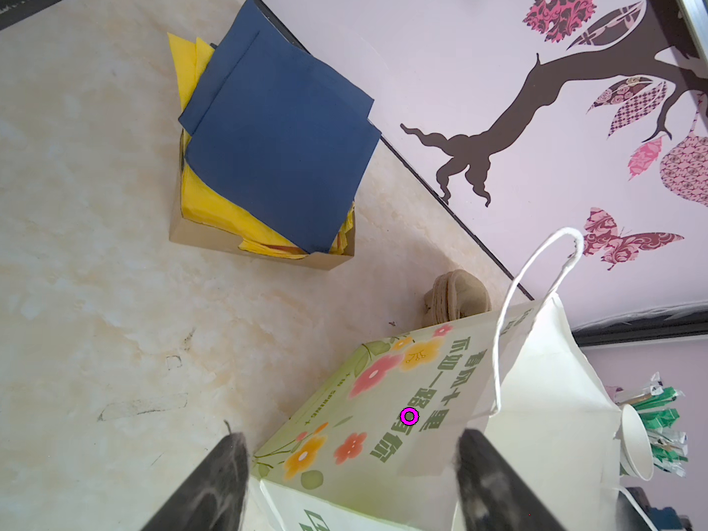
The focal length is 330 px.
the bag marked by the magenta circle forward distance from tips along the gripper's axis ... 10.8 cm
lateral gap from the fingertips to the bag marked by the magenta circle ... Right 4.5 cm
